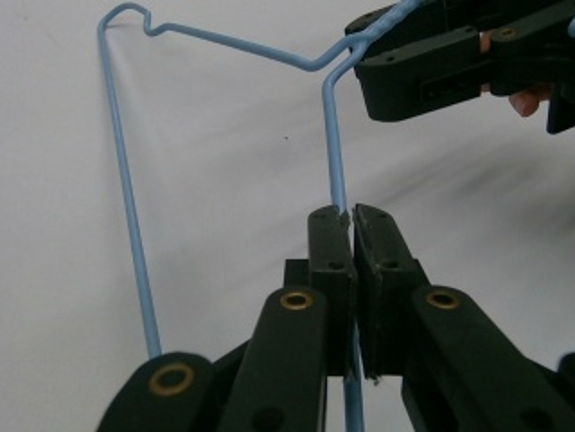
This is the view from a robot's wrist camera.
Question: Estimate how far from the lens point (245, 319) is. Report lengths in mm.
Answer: The camera is 179 mm from point (245, 319).

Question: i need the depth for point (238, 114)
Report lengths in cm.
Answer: The depth is 25 cm.

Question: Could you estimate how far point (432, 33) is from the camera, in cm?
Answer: The camera is 16 cm from point (432, 33).

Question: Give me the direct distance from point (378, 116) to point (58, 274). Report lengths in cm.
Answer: Close to 16 cm.

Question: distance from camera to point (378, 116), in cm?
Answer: About 14 cm from the camera.

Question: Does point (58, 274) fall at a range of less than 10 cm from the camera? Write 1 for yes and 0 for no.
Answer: 0

